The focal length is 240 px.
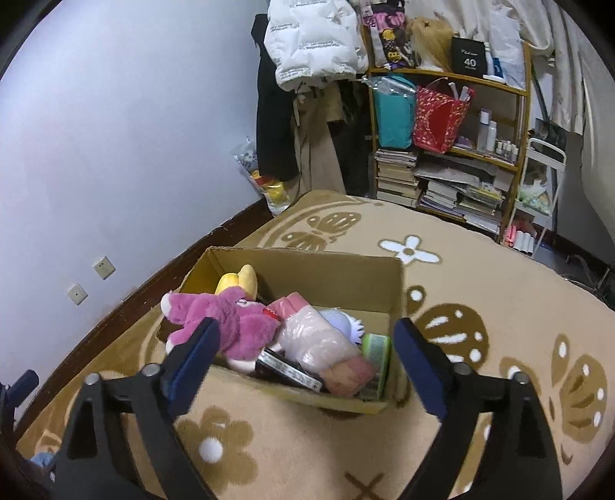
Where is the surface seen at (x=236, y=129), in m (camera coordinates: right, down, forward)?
(-0.356, -0.638, 1.042)

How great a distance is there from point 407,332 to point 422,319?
0.771 ft

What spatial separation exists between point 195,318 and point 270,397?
147 millimetres

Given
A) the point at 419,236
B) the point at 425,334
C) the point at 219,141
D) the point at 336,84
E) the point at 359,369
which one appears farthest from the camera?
the point at 219,141

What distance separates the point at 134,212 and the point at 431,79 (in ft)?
4.53

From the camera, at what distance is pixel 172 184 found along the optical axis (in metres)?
0.94

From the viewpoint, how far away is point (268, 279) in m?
0.31

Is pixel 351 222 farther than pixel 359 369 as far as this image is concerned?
Yes

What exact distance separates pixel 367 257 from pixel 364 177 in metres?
1.00

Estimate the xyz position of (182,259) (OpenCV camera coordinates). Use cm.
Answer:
(-64.2, 2.0, 110.4)

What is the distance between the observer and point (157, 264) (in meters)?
1.02

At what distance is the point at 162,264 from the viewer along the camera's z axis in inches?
41.00

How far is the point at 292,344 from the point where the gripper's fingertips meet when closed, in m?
0.11

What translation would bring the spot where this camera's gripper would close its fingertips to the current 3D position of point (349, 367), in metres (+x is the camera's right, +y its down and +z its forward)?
(0.037, 0.064, 0.064)

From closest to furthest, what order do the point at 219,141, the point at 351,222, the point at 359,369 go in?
the point at 359,369 < the point at 351,222 < the point at 219,141

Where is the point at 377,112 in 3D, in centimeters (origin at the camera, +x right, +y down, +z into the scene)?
(29.7, -60.2, 84.3)

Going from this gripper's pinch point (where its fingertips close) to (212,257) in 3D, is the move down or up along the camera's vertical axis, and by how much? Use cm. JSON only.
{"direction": "up", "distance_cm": 3.3}

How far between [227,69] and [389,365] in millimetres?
1289

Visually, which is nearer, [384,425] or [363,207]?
[384,425]

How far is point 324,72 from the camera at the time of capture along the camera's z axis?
0.60m

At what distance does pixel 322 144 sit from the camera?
1005 mm

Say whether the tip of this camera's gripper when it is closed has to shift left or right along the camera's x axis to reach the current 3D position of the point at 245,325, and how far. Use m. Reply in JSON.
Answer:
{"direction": "left", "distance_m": 0.058}

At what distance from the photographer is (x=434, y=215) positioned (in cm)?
101.6

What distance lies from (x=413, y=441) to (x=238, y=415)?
0.683ft

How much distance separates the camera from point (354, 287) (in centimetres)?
27.6

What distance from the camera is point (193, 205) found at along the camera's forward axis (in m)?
1.06
